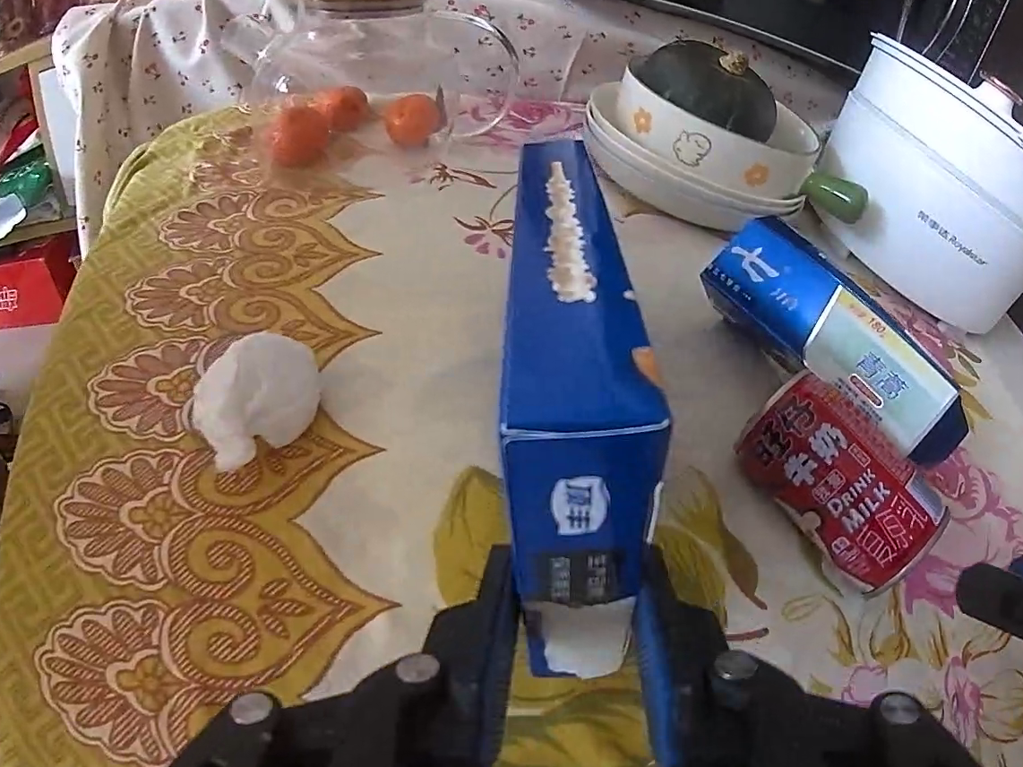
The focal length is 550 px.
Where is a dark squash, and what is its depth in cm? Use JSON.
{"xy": [709, 81], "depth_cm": 29.0}
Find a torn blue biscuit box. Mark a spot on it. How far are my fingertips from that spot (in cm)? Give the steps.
Where the fingertips would meet: at (572, 569), depth ≈ 13.1 cm
Torn blue biscuit box: at (585, 421), depth ≈ 7.7 cm
Forward = object depth - fingertip depth = 7.7 - 13.1 = -5.4 cm
Right of the fingertips ≈ 0.2 cm
Down from the fingertips ≈ -3.5 cm
Straight-line distance = √(forward² + right² + down²) = √((-5.4)² + 0.2² + (-3.5)²) = 6.4 cm
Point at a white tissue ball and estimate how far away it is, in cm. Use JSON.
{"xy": [262, 389], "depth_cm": 16.2}
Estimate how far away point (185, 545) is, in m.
0.150
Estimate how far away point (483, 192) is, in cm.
31.7
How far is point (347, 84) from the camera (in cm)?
25.9
